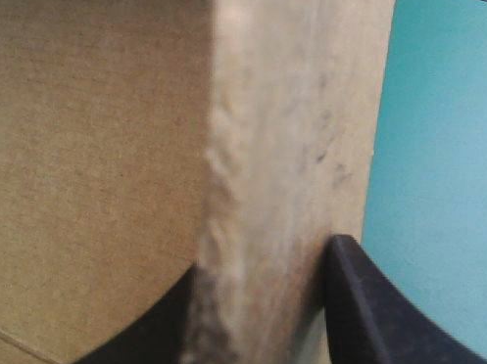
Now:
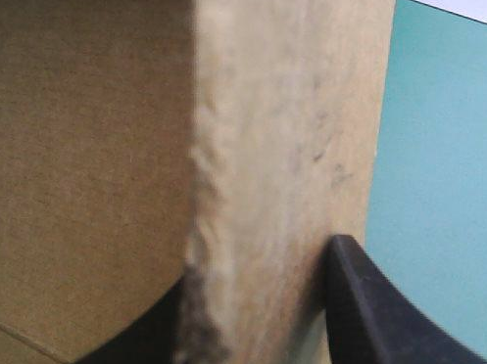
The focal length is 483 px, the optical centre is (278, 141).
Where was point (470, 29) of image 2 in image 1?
[474, 8]
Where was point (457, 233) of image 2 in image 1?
[447, 192]
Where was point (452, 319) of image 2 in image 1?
[437, 267]
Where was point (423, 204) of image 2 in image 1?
[418, 167]
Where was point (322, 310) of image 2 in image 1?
moved
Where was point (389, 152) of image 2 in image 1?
[390, 120]
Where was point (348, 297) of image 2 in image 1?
on the gripper
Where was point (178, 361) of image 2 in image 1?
on the gripper
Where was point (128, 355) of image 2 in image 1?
on the gripper
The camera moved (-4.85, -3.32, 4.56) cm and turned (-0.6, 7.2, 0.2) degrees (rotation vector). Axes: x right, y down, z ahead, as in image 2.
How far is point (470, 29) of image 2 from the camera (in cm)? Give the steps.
Match in image 1: (474, 8)
Lens distortion: small
Without the rotation = (474, 8) rotated by (0.6, -7.2, -0.2) degrees = (406, 8)
Disparity in x = 406 - 470 = -64 px
Pixels from centre = 406 - 278 = 128 px
Depth = (focal length * move right - pixels from centre * move ahead) / disparity = (483 * (-4.85) - 128 * 4.56) / (-64) = (-2342.55 - 583.68) / (-64) = -2926.23 / (-64) = 45.7 cm
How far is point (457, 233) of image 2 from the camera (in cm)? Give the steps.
Match in image 1: (447, 192)
Lens distortion: small
Without the rotation = (447, 192) rotated by (0.6, -7.2, -0.2) degrees = (381, 185)
Disparity in x = 381 - 457 = -76 px
Pixels from centre = 381 - 278 = 103 px
Depth = (focal length * move right - pixels from centre * move ahead) / disparity = (483 * (-4.85) - 103 * 4.56) / (-76) = (-2342.55 - 469.68) / (-76) = -2812.23 / (-76) = 37.0 cm
